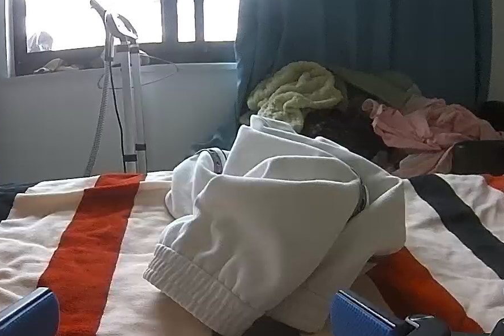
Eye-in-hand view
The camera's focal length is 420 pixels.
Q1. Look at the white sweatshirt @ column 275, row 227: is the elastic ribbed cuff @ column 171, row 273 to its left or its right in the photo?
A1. left

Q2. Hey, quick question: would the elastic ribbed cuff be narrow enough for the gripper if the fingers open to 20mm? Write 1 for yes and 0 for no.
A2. 0

